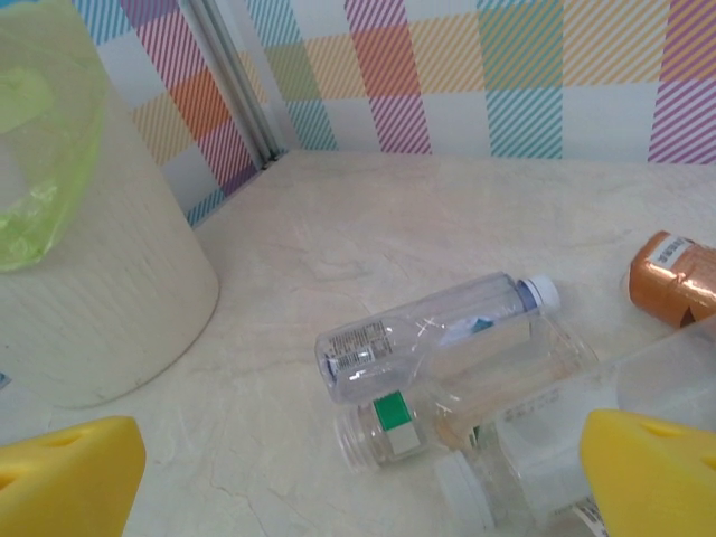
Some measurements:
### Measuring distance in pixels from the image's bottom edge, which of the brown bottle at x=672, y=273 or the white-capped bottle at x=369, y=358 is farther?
The brown bottle.

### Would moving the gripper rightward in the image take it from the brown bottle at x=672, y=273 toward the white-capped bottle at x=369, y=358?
No.

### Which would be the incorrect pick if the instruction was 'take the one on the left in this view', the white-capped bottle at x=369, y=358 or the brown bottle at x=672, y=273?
The brown bottle.

